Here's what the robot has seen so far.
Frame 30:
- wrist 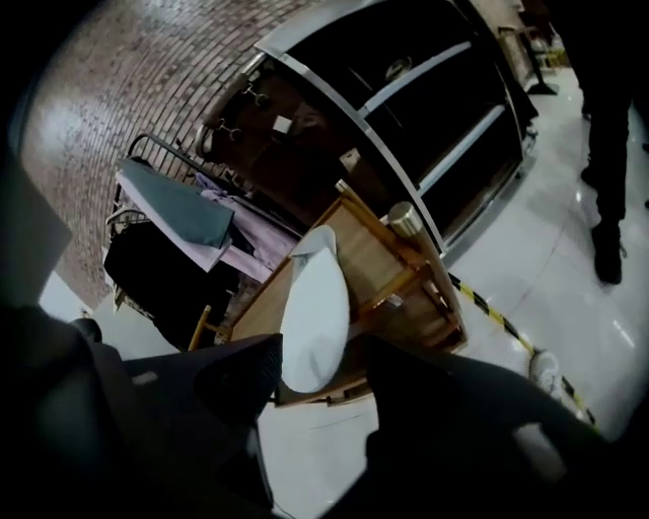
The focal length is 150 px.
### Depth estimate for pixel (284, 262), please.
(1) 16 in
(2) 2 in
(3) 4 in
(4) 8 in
(1) 16 in

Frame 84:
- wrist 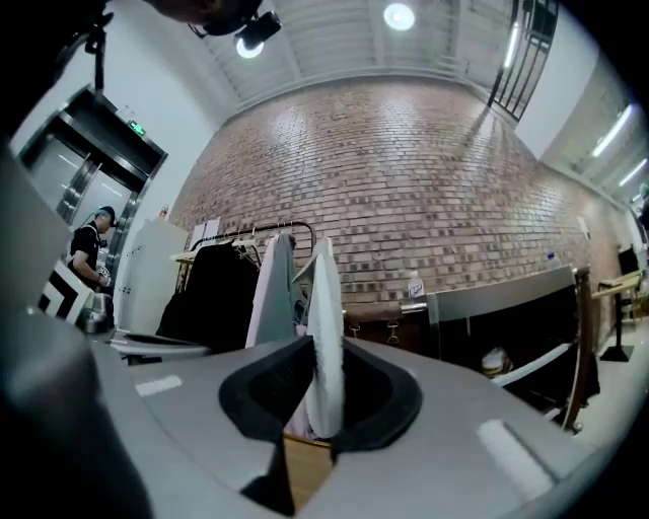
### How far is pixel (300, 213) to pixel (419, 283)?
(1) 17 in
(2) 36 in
(2) 36 in

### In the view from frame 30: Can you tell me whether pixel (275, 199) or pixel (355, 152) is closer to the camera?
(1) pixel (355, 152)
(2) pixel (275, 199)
(1) pixel (355, 152)

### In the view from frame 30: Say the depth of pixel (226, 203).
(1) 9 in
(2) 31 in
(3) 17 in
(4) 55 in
(3) 17 in

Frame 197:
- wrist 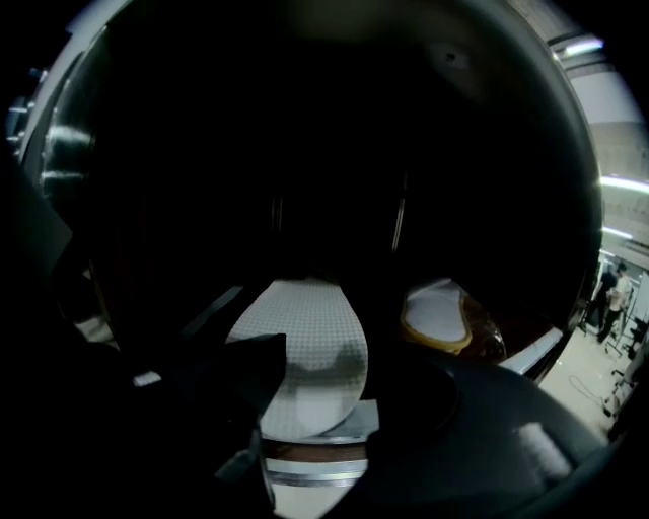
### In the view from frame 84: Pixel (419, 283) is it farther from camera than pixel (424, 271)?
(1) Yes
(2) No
(2) No

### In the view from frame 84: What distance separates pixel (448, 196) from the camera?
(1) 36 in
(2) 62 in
(1) 36 in

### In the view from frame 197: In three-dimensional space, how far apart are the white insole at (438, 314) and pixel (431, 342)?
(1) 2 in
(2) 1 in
(1) 2 in

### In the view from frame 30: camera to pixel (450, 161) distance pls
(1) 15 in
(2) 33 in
(1) 15 in

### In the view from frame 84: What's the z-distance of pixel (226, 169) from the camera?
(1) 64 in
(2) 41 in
(1) 64 in

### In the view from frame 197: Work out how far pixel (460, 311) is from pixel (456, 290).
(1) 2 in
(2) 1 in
(1) 2 in

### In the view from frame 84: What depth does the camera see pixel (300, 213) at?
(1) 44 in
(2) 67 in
(1) 44 in

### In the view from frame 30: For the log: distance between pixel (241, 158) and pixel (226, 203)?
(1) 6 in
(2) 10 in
(1) 6 in

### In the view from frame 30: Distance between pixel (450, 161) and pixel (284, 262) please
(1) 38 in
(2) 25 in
(2) 25 in

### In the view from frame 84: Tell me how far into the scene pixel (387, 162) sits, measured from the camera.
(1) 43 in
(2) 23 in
(1) 43 in

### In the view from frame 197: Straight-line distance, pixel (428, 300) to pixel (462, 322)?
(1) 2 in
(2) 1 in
(1) 2 in

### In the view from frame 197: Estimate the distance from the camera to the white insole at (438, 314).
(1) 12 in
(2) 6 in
(2) 6 in

